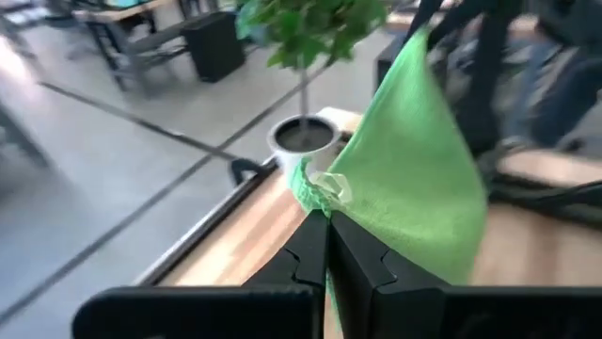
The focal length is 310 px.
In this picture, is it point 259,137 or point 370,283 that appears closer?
point 370,283

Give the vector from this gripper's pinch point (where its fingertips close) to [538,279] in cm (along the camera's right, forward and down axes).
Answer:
(33.9, 33.8, 14.0)

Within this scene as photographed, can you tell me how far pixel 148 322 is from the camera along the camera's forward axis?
0.04m

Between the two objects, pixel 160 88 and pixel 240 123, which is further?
pixel 160 88

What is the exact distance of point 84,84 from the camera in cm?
368.5

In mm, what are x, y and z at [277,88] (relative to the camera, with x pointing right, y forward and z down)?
(-269, 3107, -858)

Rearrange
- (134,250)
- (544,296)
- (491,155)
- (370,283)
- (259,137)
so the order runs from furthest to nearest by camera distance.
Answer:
(259,137) → (134,250) → (491,155) → (370,283) → (544,296)

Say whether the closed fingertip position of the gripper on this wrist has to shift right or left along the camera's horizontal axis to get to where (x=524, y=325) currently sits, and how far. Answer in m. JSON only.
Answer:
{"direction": "right", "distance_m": 0.016}

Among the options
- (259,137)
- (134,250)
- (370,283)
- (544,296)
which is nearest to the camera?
(544,296)

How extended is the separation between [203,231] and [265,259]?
5.68 inches

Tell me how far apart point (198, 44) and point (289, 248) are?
3.37 meters

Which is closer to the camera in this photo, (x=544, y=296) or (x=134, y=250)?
(x=544, y=296)

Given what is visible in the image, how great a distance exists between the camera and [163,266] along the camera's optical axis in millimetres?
536

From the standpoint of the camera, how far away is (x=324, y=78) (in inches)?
120.34

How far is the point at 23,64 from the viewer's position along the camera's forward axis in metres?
4.08

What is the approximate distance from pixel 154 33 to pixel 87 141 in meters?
1.26

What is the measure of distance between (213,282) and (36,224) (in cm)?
228.9

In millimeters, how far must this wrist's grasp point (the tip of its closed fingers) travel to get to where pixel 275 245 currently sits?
467

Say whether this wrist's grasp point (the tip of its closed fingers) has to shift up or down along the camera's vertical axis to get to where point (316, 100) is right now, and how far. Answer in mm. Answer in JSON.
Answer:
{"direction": "up", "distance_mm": 663}

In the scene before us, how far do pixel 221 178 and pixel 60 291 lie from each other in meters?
1.10

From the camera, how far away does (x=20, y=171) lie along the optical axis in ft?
8.50

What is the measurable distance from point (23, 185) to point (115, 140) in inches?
29.60

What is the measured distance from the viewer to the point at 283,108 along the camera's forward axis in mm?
2811

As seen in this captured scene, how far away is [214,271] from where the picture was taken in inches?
20.87

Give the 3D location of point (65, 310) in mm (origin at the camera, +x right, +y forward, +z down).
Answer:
(-1224, 1550, 709)

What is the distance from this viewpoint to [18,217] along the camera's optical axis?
7.026ft

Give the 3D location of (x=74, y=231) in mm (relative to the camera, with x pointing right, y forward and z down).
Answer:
(-1492, 1967, 384)
